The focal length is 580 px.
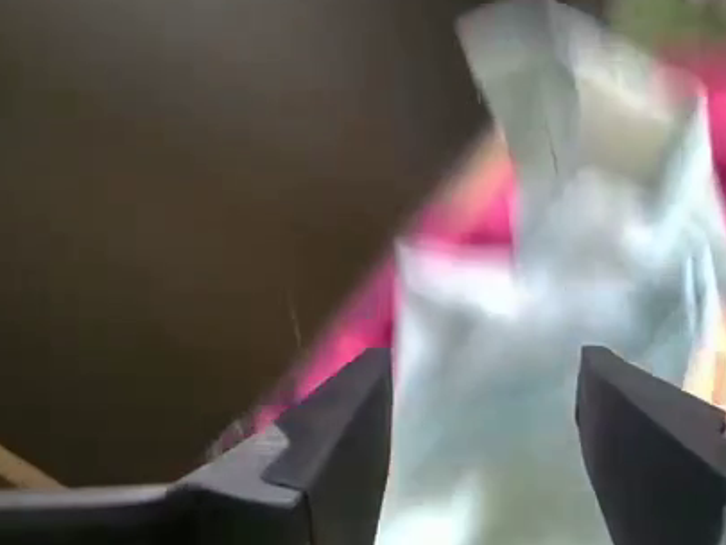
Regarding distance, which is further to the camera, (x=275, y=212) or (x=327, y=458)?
(x=275, y=212)

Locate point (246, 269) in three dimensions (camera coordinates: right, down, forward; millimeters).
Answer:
(-54, -1, 285)

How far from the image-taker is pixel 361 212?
271 millimetres

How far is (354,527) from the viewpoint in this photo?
77 millimetres

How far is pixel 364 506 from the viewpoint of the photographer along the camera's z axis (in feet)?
0.272

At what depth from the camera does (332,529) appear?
67 mm

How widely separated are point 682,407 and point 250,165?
237mm

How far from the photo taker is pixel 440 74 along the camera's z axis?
0.842ft

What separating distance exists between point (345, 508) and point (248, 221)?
22.3 centimetres

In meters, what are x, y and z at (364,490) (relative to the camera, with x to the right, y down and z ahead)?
(0.000, 0.031, 0.082)

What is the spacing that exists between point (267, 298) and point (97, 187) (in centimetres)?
9.9

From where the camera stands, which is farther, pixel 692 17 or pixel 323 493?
pixel 692 17

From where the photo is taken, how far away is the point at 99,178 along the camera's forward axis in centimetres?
29.6

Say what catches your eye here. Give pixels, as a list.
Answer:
- pale towel (567, 287)

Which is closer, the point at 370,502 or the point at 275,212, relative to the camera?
the point at 370,502

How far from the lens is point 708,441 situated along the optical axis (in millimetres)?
63

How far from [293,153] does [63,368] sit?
16.1 centimetres

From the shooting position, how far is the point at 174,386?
0.300 meters
